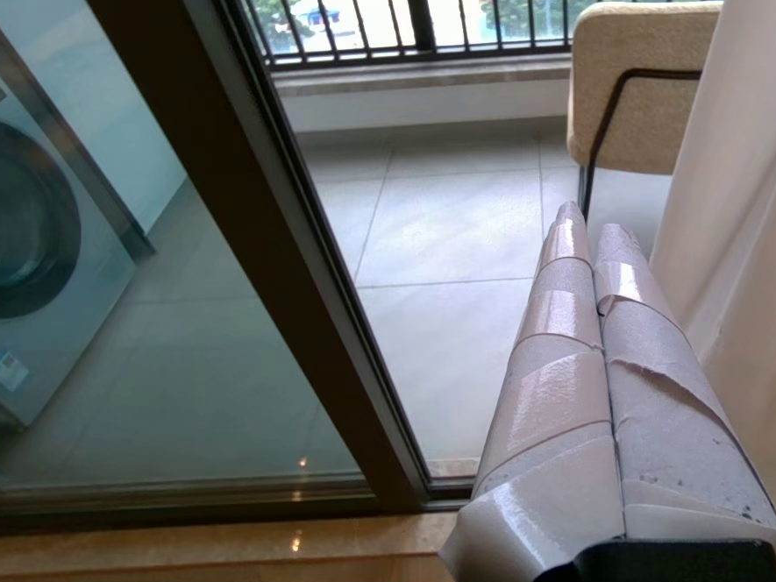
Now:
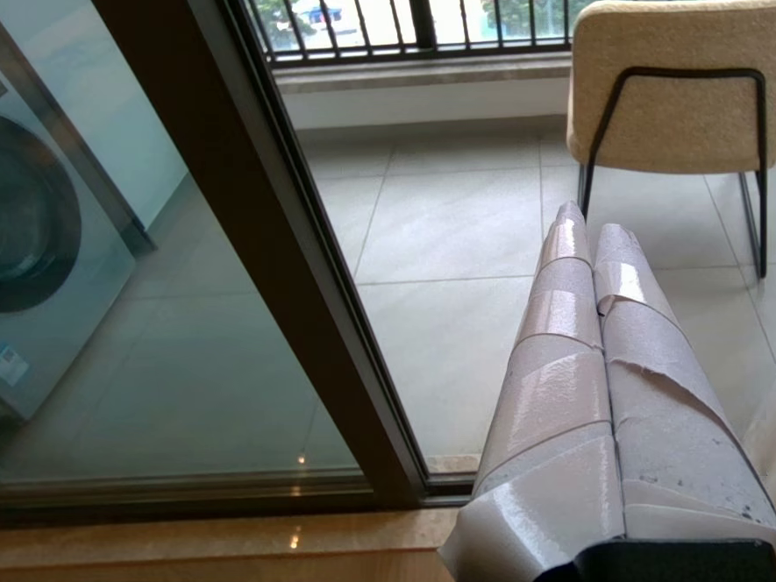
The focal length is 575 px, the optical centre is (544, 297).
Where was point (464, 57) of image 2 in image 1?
[463, 59]
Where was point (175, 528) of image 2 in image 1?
[176, 534]
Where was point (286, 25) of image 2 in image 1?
[284, 27]
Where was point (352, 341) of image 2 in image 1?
[352, 345]
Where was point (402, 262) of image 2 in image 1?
[403, 265]
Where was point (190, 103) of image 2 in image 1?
[189, 107]
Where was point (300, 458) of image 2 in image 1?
[301, 463]
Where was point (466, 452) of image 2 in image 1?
[468, 456]
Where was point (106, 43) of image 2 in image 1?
[104, 47]
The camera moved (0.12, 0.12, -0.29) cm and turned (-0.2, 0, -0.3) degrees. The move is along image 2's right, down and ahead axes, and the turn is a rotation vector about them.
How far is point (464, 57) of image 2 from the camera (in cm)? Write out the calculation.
Same point in image 1: (463, 59)
Lens distortion: small
Without the rotation = (463, 59) rotated by (0.2, 0, 0.3) degrees = (464, 56)
Parallax in y = 56 - 57 = -1 px, too small to triangulate
Depth ≈ 217.3 cm
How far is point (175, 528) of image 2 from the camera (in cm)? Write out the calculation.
Same point in image 1: (176, 534)
Lens distortion: small
Without the rotation = (176, 534) rotated by (0.2, 0, 0.3) degrees = (175, 530)
Parallax in y = 530 - 528 = 2 px, too small to triangulate
Depth ≈ 119.5 cm
